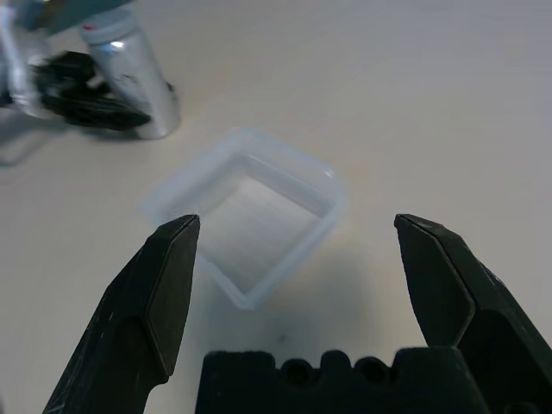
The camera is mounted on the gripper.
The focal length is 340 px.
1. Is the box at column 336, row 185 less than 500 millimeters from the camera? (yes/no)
Yes
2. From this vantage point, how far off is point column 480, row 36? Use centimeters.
37.3 centimeters
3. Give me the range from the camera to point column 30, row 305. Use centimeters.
23.1 centimeters
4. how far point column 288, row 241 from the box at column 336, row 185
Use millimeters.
63 millimeters
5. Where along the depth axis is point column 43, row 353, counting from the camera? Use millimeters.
205 millimeters
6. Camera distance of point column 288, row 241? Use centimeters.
23.8 centimeters
